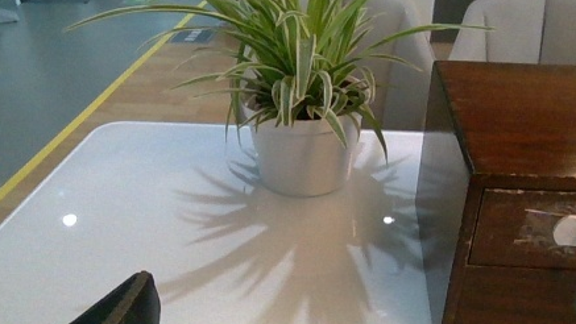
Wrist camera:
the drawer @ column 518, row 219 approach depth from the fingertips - 26.4 cm
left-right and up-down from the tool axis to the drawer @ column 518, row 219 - 15.2 cm right and 16.3 cm down
